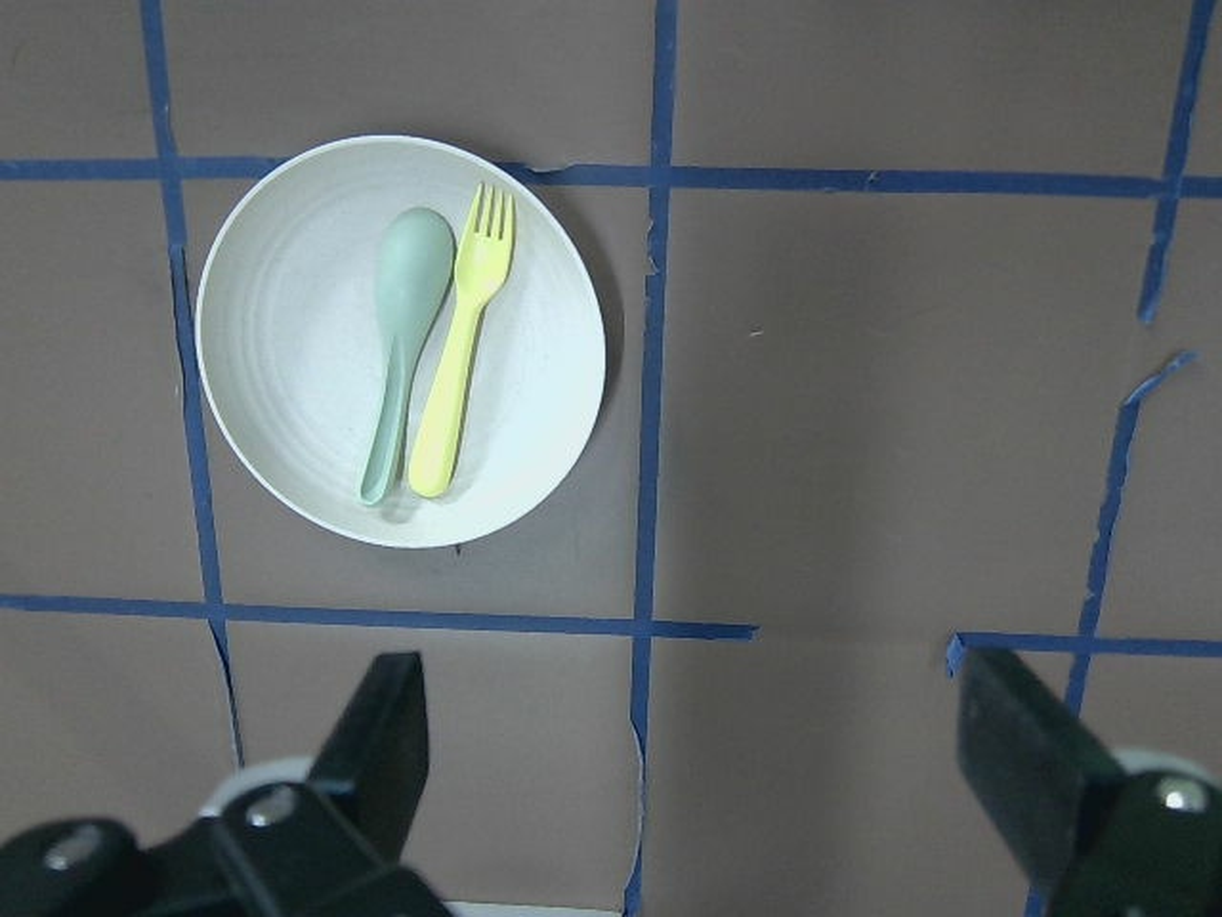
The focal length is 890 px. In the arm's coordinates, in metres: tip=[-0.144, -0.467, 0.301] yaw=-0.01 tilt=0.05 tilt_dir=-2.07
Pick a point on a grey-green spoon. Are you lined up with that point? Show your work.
Grey-green spoon: pixel (398, 325)
Going straight down, the gripper lands at: (676, 381)
Gap right in the image ≈ -0.136 m
Gap up in the image ≈ 0.033 m
Image right, in the arm's axes = (cos(yaw), sin(yaw)) = (cos(-0.01), sin(-0.01)) = (1.000, -0.010)
Image up, in the arm's axes = (-sin(yaw), cos(yaw)) = (0.010, 1.000)
Move = gap right × image right + gap up × image up = -0.136 × (1.000, -0.010) + 0.033 × (0.010, 1.000) = (-0.136, 0.034) m
New position = tip + move = (-0.144, -0.467) + (-0.136, 0.034) = (-0.280, -0.433) m
Length of the move = √((-0.136)² + 0.034²) = 0.140 m
Lined up (within 0.02 m)? 0.140 ≥ 0.02, so no
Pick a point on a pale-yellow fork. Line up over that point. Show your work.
Pale-yellow fork: pixel (457, 354)
Going straight down, the gripper lands at: (676, 381)
Gap right in the image ≈ -0.109 m
Gap up in the image ≈ 0.018 m
Image right, in the arm's axes = (cos(yaw), sin(yaw)) = (cos(-0.01), sin(-0.01)) = (1.000, -0.010)
Image up, in the arm's axes = (-sin(yaw), cos(yaw)) = (0.010, 1.000)
Move = gap right × image right + gap up × image up = -0.109 × (1.000, -0.010) + 0.018 × (0.010, 1.000) = (-0.109, 0.019) m
New position = tip + move = (-0.144, -0.467) + (-0.109, 0.019) = (-0.253, -0.448) m
Length of the move = √((-0.109)² + 0.019²) = 0.111 m
Lined up before moving (within 0.02 m)? 0.111 ≥ 0.02, so no
